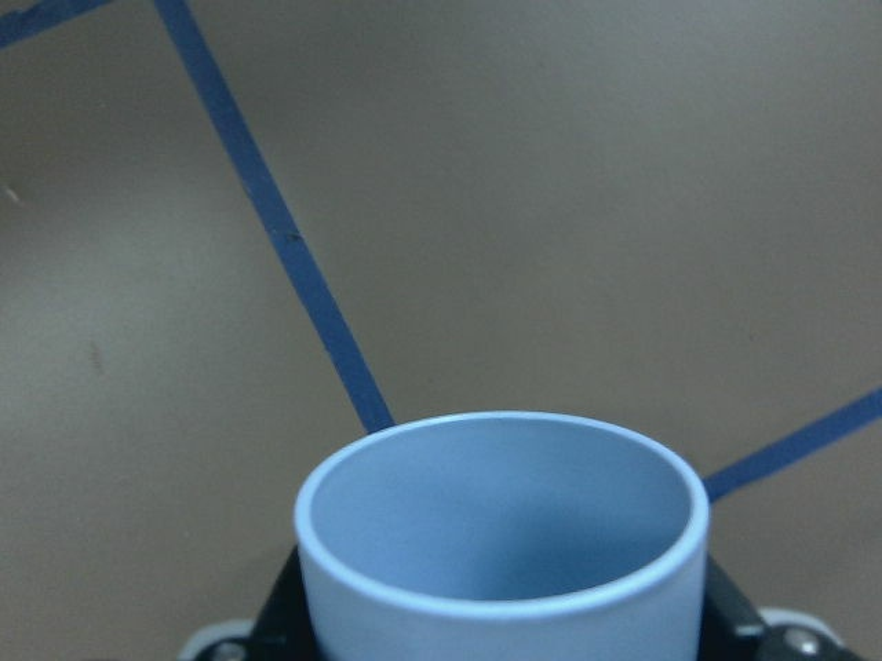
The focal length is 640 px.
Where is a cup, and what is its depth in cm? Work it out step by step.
Position in the image: (498, 536)
Edge pixels: (298, 536), (706, 536)
Apparent span = 706 - 298 = 408 px
Physical span: about 9.4 cm
Distance from the camera = focal length * physical span / apparent span = 640 * 9.4 / 408 = 14.7 cm
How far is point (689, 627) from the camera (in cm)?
11.9
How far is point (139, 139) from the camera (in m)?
0.21
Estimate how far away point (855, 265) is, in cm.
22.9
